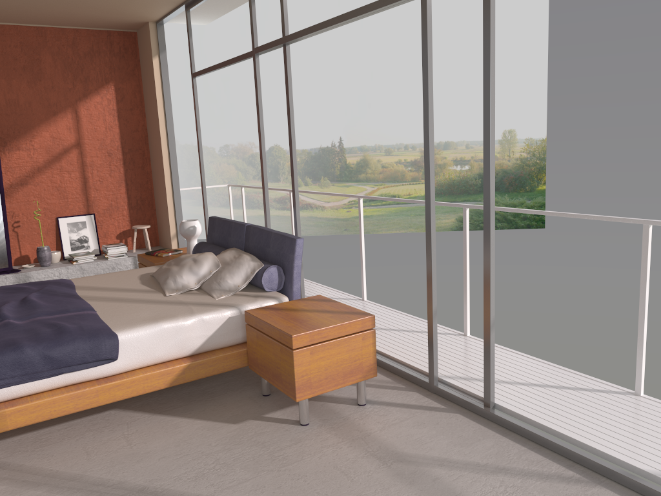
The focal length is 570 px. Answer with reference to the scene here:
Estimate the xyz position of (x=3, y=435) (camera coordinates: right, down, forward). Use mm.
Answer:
(-1906, 1093, 3338)

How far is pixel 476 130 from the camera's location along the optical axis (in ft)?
75.7

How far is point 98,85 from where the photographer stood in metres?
7.38

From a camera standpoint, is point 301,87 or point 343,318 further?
point 301,87

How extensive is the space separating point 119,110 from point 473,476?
6623 millimetres

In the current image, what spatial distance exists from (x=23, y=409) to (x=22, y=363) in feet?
0.80

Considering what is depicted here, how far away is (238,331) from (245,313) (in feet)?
0.60

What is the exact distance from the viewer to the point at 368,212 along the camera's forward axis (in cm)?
2420

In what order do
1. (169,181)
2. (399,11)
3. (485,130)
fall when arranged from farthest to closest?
(399,11)
(169,181)
(485,130)

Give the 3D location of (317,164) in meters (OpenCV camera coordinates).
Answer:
(-0.53, -3.52, 24.08)

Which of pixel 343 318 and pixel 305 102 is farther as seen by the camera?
pixel 305 102

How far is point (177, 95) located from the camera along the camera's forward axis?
2425 centimetres

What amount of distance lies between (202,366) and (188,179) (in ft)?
73.2

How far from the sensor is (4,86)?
22.4 ft

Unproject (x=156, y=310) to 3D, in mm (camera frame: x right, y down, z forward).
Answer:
(-1125, 407, 3702)

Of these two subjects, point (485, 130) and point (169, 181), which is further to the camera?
point (169, 181)

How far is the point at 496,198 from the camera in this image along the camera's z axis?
23.5 metres

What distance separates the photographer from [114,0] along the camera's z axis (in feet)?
19.8

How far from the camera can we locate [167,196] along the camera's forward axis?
746 centimetres

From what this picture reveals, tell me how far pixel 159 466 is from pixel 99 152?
18.3 ft

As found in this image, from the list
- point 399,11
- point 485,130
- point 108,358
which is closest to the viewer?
point 485,130

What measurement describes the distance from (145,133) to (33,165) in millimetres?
1453

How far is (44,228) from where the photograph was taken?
23.8ft
